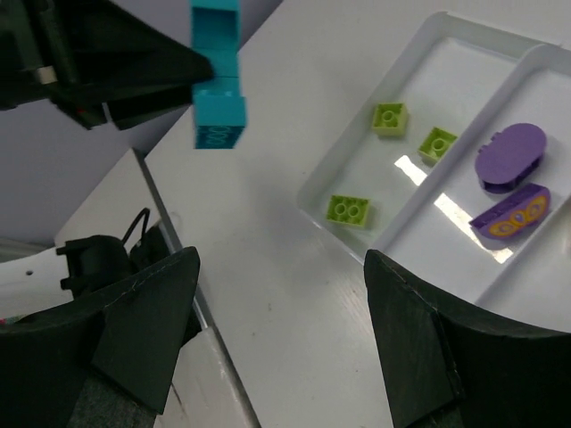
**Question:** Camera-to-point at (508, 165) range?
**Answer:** 12.1 inches

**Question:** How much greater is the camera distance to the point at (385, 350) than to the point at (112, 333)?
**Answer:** 1.3 inches

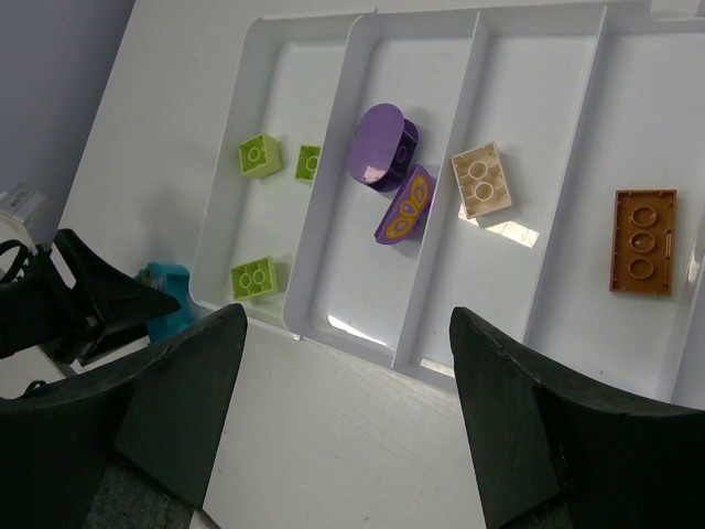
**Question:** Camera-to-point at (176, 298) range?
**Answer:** 17.4 inches

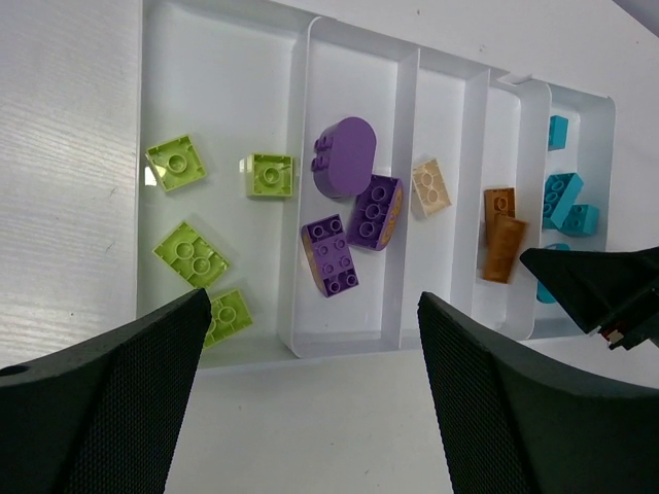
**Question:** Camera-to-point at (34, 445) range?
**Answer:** 2.4 inches

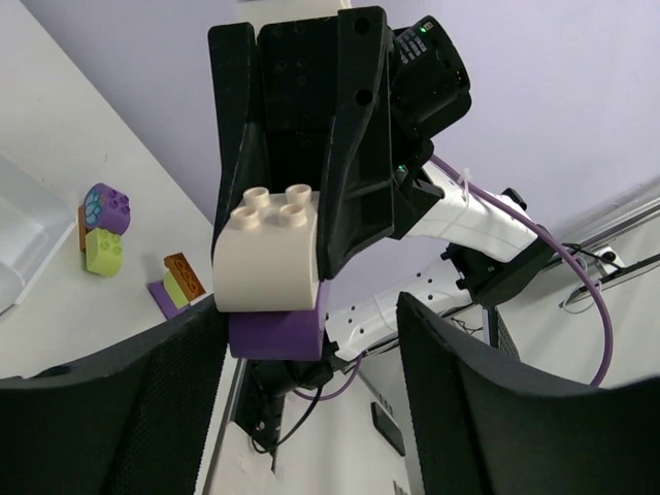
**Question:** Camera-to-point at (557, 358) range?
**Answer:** 44.0 inches

